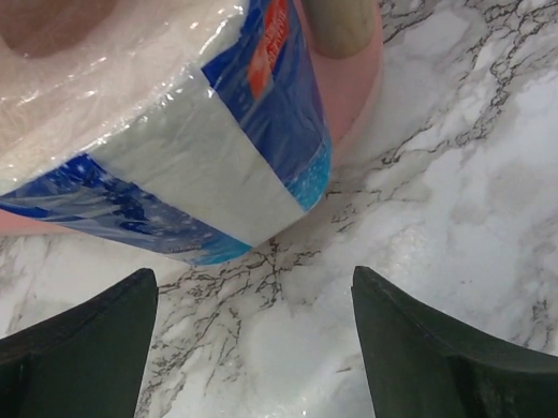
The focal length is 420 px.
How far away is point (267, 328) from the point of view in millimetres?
211

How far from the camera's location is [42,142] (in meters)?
0.093

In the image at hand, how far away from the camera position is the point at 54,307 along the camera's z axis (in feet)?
0.809

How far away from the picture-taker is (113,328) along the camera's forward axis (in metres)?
0.107

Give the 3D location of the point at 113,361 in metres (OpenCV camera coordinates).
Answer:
(-0.043, 0.039, 0.106)

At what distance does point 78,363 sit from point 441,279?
0.527 feet

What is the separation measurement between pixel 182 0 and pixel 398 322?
3.38 inches

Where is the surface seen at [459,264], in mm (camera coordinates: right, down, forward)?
(84, 26, 196)

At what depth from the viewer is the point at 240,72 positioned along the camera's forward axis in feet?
0.323

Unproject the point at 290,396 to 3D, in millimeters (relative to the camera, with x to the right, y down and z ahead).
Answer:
(5, 90, 199)

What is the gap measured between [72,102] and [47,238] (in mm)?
200

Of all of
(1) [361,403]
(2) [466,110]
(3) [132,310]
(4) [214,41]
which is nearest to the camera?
(4) [214,41]

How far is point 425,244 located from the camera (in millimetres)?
202

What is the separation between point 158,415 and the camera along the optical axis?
21.3 cm

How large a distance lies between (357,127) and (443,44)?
0.075 meters

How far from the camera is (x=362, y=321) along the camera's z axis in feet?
0.448

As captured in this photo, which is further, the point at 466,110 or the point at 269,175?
the point at 466,110

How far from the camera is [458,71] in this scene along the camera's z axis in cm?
22.1

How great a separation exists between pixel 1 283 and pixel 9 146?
0.213 m

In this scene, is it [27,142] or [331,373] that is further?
[331,373]

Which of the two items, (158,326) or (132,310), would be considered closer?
(132,310)

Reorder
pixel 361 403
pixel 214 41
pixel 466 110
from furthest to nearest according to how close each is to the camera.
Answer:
pixel 466 110 → pixel 361 403 → pixel 214 41

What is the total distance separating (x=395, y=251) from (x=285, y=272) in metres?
0.055
